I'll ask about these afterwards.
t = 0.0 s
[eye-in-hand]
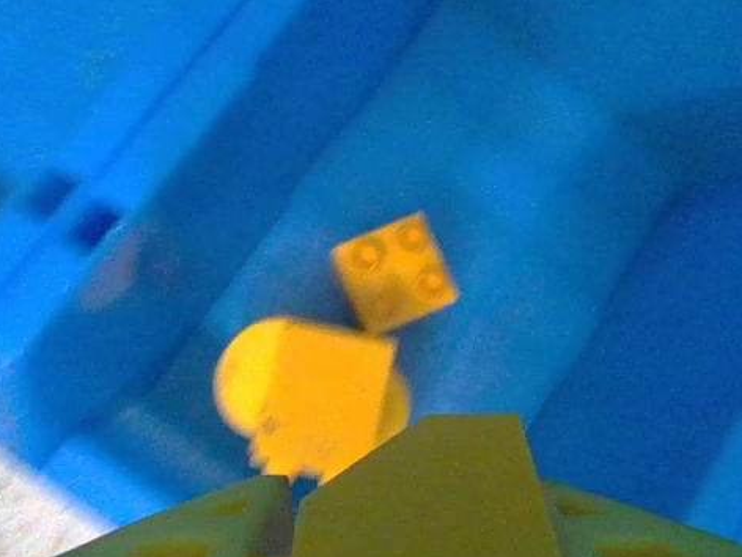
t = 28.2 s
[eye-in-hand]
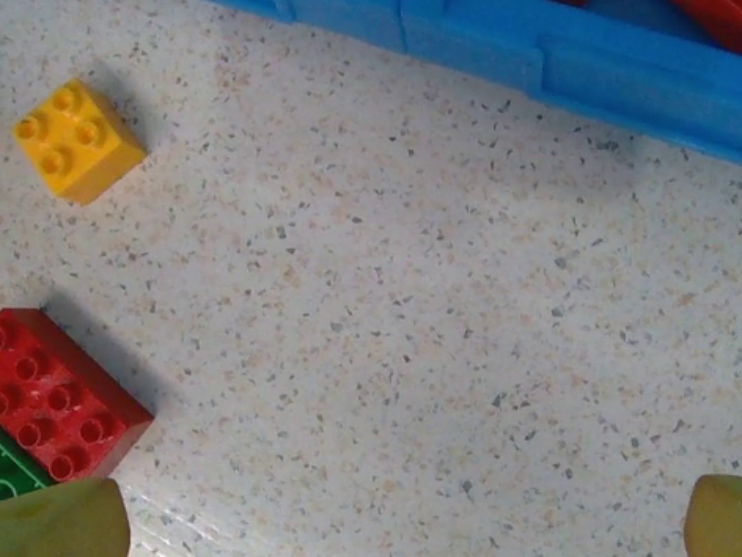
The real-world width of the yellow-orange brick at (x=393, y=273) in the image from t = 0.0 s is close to 3.4 centimetres.
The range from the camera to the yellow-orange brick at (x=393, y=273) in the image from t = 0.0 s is 19.8 centimetres.
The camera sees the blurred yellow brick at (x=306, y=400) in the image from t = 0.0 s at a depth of 16.7 centimetres.
